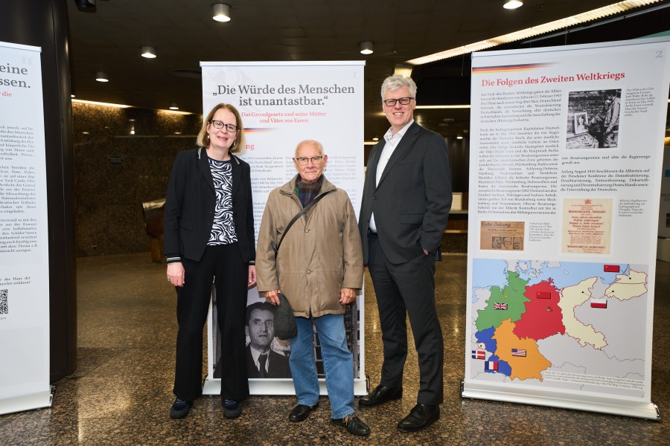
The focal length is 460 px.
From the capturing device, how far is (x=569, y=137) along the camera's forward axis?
2588 mm

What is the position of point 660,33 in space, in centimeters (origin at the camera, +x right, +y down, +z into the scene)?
(391, -229, 547)

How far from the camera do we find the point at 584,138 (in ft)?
8.42

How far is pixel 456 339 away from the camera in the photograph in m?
4.08

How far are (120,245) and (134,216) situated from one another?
0.75 meters

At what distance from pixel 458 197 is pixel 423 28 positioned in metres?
9.14

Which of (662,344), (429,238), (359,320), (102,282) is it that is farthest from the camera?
(102,282)

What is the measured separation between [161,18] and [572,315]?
543 centimetres

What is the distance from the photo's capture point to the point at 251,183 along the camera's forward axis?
285 cm

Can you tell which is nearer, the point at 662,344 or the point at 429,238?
the point at 429,238

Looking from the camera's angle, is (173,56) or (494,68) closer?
(494,68)

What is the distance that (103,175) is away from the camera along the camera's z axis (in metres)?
10.4

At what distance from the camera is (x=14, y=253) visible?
266cm

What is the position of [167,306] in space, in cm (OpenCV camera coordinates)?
(-196, 98, 534)

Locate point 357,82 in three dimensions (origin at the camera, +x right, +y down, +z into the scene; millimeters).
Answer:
(139, -862, 2795)

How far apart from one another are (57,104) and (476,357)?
328 cm

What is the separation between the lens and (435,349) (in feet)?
8.18

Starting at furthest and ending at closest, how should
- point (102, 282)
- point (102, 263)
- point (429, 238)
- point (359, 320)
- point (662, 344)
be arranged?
point (102, 263), point (102, 282), point (662, 344), point (359, 320), point (429, 238)

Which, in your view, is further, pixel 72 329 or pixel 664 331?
pixel 664 331

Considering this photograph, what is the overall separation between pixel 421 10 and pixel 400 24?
516mm

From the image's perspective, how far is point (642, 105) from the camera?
2.47 m

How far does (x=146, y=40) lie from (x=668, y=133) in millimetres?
10001

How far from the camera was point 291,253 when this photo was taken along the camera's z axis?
237 centimetres
